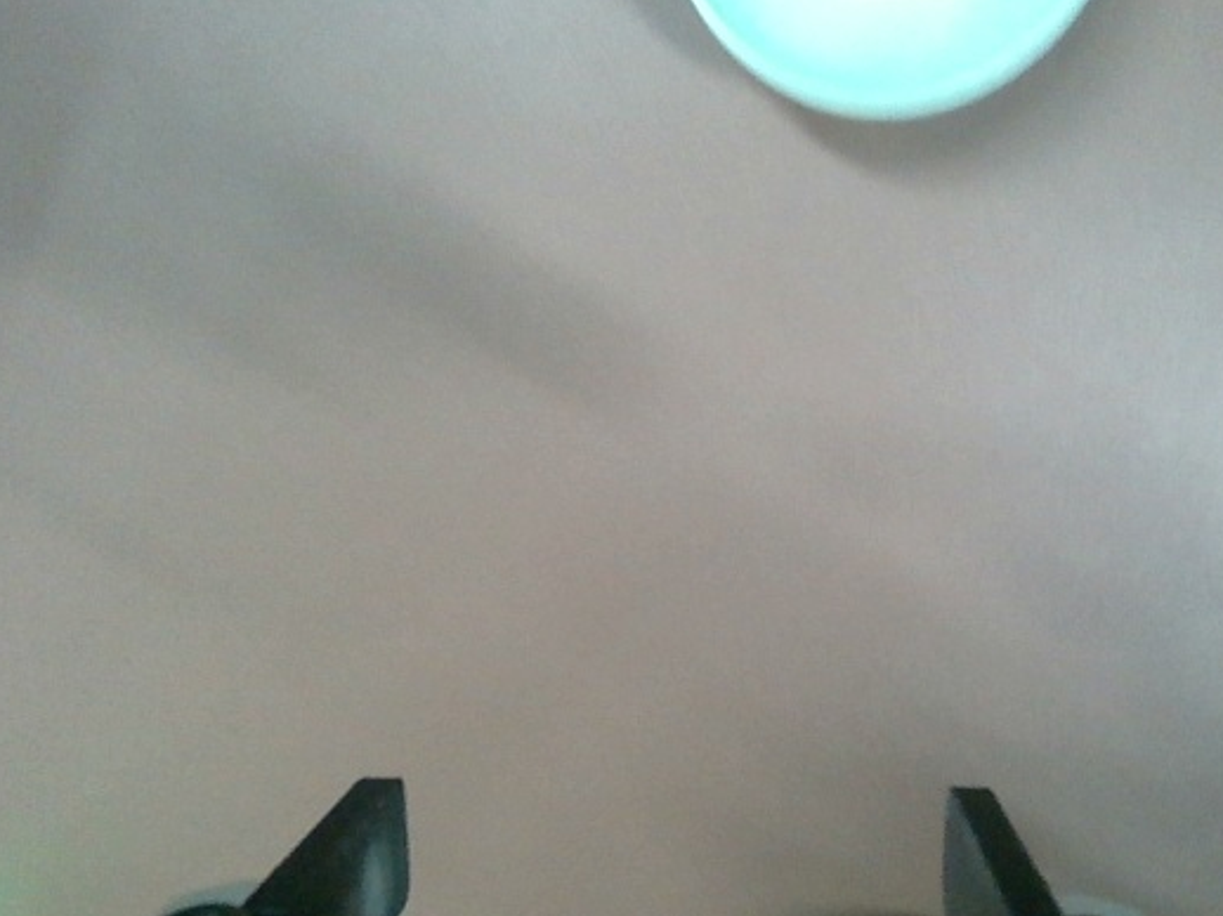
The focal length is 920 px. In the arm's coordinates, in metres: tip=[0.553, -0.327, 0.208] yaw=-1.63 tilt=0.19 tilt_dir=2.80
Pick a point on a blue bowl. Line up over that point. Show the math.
Blue bowl: pixel (881, 17)
Where the gripper would land: (735, 502)
Offset right in the image ≈ 0.054 m
Offset up in the image ≈ 0.174 m
Image right, in the arm's axes = (cos(yaw), sin(yaw)) = (cos(-1.63), sin(-1.63)) = (-0.059, -0.998)
Image up, in the arm's axes = (-sin(yaw), cos(yaw)) = (0.998, -0.059)
Move = offset right * image right + offset up * image up = 0.054 * (-0.059, -0.998) + 0.174 * (0.998, -0.059) = (0.170, -0.064) m
New position = tip + move = (0.553, -0.327) + (0.170, -0.064) = (0.723, -0.391) m
Distance to move = sqrt(0.170^2 + (-0.064)^2) = 0.182 m
Lined up before moving (within 0.02 m)? 0.182 >= 0.02, so no
